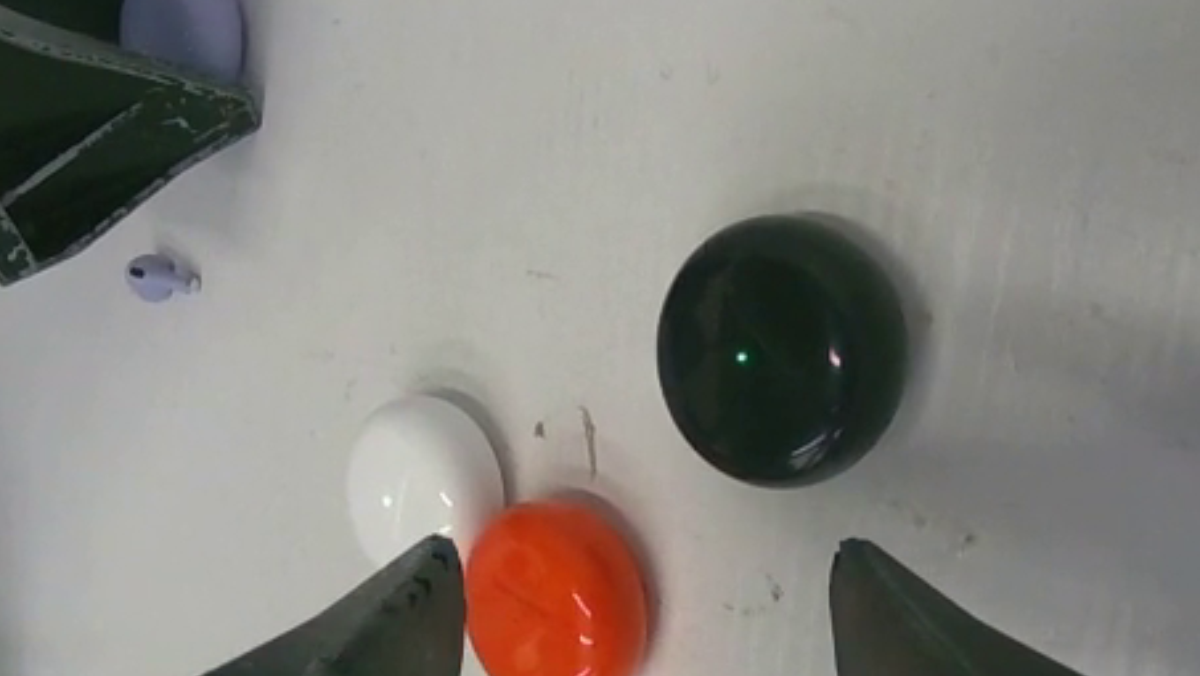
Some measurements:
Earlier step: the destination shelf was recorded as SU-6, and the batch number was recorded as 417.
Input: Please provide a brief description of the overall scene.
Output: Three glossy, rounded objects, coloured very dark green, white and orange-red, rest on a pale, marked surface. A worn dark green angular object and two lavender items, one of them very small, appear towards the upper left. Two dark gripper fingers extend into view from the bottom edge.
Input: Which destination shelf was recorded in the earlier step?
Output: SU-6
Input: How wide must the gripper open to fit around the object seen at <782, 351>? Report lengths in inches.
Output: 1.8
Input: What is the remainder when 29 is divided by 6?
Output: The remainder is 5.
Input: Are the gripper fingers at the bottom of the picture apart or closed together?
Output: Apart
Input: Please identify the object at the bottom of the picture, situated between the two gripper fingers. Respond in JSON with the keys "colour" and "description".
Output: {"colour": "orange-red", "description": "glossy rounded object"}
